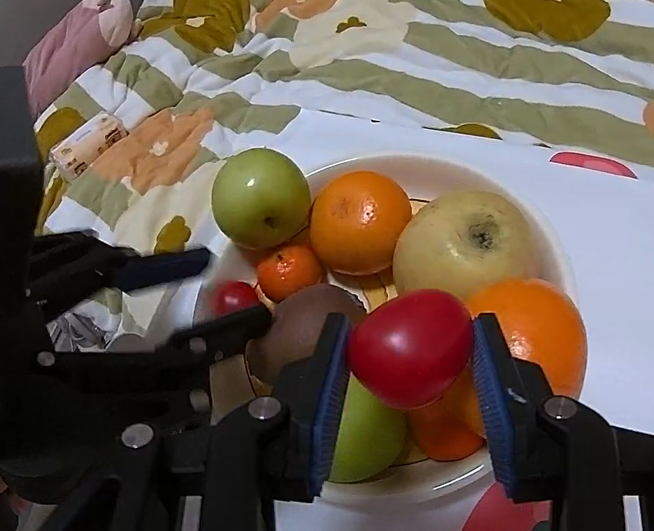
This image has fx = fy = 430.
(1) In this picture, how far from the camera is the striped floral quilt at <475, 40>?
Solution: Around 62.4cm.
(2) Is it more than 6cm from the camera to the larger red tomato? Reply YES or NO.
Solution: YES.
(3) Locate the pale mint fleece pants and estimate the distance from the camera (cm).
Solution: I can't find the pale mint fleece pants in this picture.
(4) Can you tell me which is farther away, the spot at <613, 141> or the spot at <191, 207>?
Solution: The spot at <191, 207>.
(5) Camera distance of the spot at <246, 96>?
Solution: Around 74.8cm.
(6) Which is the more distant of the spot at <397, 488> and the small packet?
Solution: The small packet.
